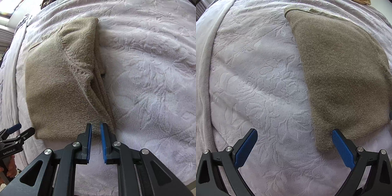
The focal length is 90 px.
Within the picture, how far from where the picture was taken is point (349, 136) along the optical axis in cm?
11.8

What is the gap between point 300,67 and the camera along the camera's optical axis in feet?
0.51

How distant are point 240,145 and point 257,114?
7.9cm

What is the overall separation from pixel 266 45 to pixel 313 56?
102mm

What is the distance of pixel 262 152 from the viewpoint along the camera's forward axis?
0.426ft

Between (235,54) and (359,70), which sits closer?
(359,70)

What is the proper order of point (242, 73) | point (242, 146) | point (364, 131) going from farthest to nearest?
point (242, 73), point (364, 131), point (242, 146)

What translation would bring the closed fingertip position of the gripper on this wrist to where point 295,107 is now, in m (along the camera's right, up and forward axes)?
(0.002, 0.026, 0.016)

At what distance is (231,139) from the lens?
13.5 cm

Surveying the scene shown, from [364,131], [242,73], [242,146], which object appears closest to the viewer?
[242,146]

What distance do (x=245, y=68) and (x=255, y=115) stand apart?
0.09m

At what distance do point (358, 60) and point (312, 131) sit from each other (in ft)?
0.45

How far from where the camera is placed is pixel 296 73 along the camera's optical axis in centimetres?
15.5

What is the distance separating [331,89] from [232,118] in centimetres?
17.5

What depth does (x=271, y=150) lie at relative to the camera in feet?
0.43

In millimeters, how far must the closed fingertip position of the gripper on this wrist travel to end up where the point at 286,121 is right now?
17

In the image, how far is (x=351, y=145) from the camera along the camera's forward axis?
0.226 feet

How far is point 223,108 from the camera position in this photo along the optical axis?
0.483 feet

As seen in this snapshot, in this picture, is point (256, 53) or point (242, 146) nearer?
point (242, 146)

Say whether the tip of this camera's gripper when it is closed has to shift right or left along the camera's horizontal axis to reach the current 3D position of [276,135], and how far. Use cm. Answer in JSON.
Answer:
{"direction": "left", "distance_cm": 2.8}

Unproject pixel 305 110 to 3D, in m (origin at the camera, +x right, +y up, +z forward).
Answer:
(0.018, -0.020, 0.144)

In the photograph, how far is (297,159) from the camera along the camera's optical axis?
126 mm

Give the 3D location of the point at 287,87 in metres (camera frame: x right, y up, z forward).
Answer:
(-0.010, 0.017, 0.150)

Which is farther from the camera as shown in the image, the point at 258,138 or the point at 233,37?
the point at 233,37

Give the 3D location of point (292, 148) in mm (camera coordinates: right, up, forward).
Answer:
(-3, -79, 131)

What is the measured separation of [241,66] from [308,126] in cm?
17.0

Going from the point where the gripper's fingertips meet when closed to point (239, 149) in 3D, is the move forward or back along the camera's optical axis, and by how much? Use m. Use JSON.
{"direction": "back", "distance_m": 0.067}
